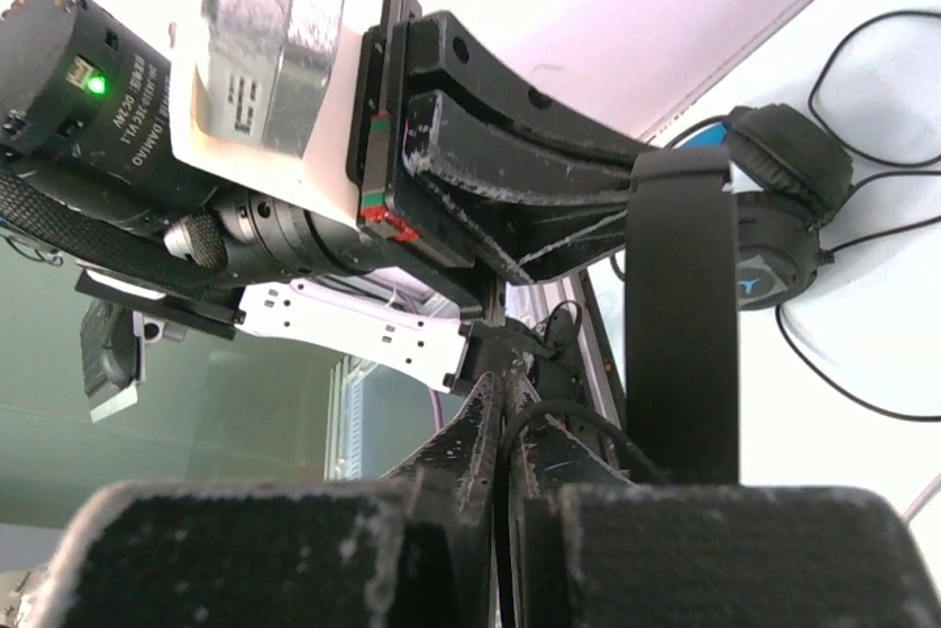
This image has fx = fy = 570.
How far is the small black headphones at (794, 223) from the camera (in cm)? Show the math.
Actual size ≈ 13.7 cm
Edges: (783, 105), (801, 292)
Size in pixels = √((801 - 783)² + (292 - 105)²) = 188 px
Depth = focal length · actual size / size in pixels = 570 · 13.7 / 188 = 41.5 cm
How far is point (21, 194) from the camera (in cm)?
16.9
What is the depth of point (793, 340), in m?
0.439
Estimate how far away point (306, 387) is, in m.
1.761
